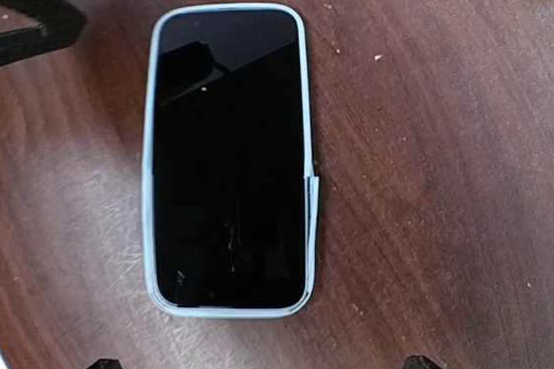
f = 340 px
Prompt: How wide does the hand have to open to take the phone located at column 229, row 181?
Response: 7.7 cm

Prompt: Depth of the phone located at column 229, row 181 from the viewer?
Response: 14.9 cm

